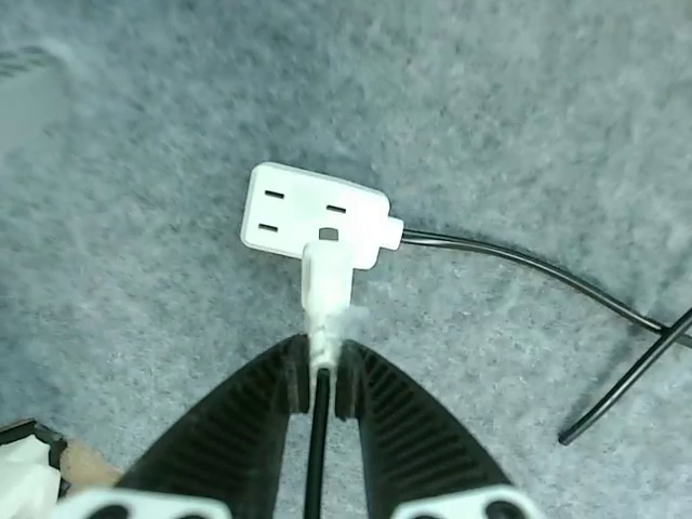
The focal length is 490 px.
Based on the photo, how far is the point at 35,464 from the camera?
0.683ft

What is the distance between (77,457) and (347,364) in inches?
7.00

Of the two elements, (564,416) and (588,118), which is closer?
(588,118)

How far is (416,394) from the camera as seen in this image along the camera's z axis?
0.103 m

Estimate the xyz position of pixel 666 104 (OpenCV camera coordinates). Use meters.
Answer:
(0.108, -0.055, 0.172)

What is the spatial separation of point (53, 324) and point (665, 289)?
24.8 centimetres

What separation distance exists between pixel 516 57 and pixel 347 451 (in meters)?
0.173

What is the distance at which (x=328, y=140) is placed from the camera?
17.8 cm

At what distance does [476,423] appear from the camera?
211mm

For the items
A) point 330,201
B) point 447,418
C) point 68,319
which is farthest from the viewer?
point 68,319

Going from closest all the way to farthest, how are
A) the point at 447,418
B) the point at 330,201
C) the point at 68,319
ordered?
the point at 447,418
the point at 330,201
the point at 68,319

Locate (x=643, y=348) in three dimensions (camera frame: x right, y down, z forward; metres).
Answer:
(0.115, 0.036, 0.197)

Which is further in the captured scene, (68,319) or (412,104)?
(68,319)

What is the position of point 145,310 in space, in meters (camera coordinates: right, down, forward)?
(-0.087, 0.021, 0.201)

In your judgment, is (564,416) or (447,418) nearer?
(447,418)

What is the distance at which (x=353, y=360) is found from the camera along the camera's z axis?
0.390ft

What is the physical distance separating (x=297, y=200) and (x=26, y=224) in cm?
11.1

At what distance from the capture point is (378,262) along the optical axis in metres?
0.191

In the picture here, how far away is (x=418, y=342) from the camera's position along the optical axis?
0.659 ft

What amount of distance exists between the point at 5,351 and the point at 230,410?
168mm

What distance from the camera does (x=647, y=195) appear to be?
18.1 cm

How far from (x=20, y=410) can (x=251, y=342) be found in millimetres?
112

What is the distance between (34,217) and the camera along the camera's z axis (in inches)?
7.46
